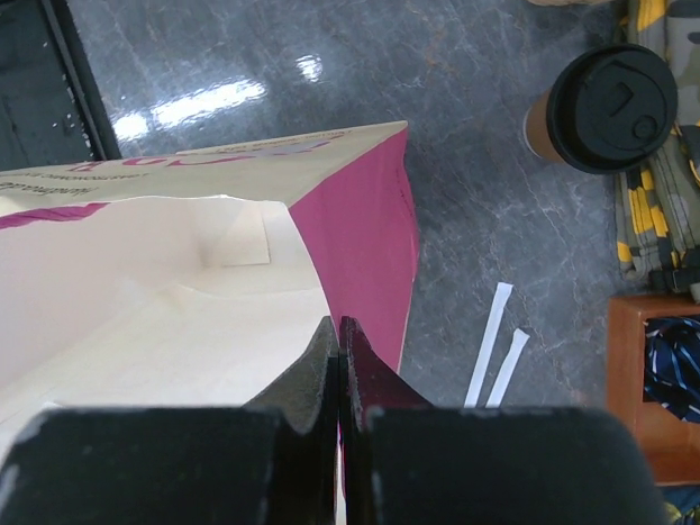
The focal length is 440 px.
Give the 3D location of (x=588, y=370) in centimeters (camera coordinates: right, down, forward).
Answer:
(24.2, 11.0, 44.4)

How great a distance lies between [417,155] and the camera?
1.337 ft

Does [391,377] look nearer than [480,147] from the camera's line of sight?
Yes

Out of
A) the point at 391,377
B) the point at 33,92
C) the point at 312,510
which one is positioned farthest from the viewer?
the point at 33,92

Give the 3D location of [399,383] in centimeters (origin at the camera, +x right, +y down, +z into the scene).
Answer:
(1.0, 2.5, 8.9)

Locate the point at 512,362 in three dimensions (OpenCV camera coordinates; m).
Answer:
(0.164, 0.101, 0.442)

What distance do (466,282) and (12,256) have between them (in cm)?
35.4

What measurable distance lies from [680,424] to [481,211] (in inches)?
12.07

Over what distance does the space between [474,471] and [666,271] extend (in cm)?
45.1

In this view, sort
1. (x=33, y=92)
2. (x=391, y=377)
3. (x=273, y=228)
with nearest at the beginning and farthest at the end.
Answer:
(x=391, y=377) < (x=273, y=228) < (x=33, y=92)

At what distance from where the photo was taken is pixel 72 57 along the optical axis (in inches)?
15.53

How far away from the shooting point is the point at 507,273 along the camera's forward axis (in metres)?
0.427

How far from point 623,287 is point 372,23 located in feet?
1.129

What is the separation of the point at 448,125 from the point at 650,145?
6.29 inches

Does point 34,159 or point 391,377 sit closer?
point 391,377

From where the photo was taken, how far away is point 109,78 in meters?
0.396

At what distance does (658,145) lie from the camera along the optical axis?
0.314 metres

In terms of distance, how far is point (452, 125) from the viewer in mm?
402

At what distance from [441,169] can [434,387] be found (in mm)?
217

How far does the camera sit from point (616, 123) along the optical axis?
0.302 metres

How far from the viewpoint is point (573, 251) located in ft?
1.387

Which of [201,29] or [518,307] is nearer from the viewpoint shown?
[201,29]

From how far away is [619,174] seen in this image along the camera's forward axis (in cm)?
40.0
